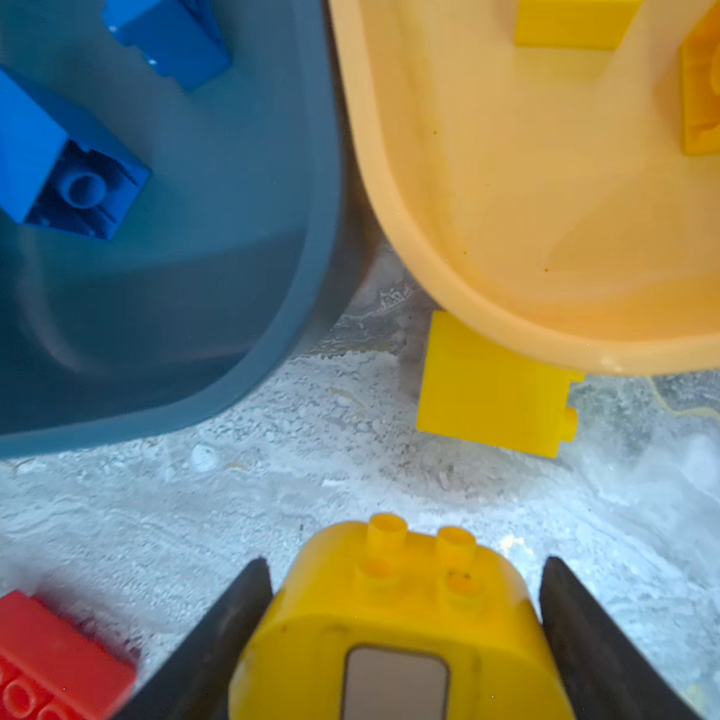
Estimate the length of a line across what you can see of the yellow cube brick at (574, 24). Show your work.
Real size ≈ 3.1 cm
Edges: (516, 24), (629, 24)
Size in pixels = 629 - 516 = 113 px
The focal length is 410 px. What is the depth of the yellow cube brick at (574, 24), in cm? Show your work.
Distance from the camera = focal length * real size / size in pixels = 410 * 3.1 / 113 = 11.2 cm
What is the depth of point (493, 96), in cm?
13.1
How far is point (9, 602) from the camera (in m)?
0.164
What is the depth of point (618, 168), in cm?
12.7
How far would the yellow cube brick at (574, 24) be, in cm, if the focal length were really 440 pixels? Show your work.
Distance from the camera = focal length * real size / size in pixels = 440 * 3.1 / 113 = 12.1 cm
